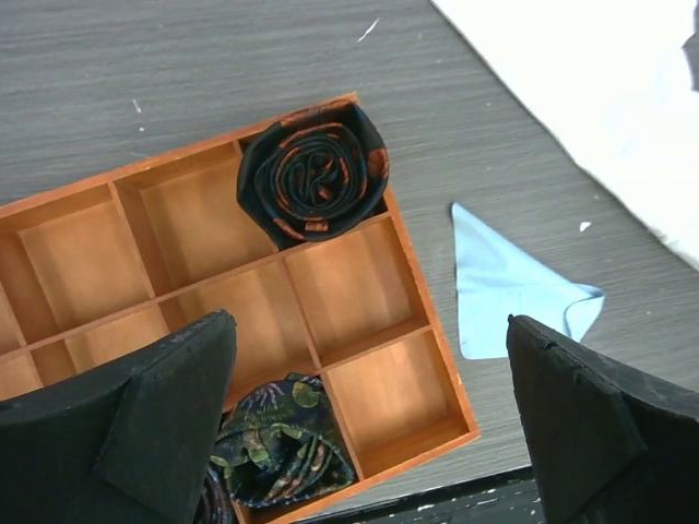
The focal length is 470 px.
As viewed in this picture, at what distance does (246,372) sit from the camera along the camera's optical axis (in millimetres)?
362

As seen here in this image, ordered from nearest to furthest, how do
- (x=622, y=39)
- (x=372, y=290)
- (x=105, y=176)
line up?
(x=105, y=176) < (x=372, y=290) < (x=622, y=39)

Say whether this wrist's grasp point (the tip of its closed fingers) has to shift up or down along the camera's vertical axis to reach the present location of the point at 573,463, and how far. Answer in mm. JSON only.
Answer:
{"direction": "down", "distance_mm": 24}

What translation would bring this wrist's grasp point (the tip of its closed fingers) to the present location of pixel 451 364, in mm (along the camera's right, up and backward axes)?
(66, -54, -181)

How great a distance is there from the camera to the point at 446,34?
38.2 centimetres

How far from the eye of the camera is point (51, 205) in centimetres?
32.6

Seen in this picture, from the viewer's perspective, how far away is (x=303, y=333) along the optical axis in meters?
0.366

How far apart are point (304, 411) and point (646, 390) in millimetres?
243

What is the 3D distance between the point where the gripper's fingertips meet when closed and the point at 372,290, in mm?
222

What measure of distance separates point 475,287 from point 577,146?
151mm

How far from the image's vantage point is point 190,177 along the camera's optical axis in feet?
1.184

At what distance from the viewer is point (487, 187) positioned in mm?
384

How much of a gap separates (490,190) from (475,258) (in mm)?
58

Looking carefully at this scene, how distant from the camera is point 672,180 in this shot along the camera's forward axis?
0.398 metres

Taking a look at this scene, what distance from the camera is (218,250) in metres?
0.362

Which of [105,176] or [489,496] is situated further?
[489,496]

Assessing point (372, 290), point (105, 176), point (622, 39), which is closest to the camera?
point (105, 176)

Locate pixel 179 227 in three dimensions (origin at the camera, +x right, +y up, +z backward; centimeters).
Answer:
(-12.6, 2.6, -36.0)

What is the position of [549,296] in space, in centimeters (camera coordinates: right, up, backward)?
(16.8, -2.9, -38.4)

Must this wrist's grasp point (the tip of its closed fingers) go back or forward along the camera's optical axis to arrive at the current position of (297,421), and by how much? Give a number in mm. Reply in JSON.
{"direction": "forward", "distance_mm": 146}

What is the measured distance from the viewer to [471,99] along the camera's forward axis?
1.259ft

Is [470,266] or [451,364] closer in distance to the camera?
[451,364]

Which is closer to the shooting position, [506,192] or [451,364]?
[451,364]

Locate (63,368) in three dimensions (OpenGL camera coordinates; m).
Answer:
(-0.200, -0.075, -0.340)

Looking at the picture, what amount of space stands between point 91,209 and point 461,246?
0.282 metres

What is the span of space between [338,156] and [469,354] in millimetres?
189

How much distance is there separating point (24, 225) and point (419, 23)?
1.091 feet
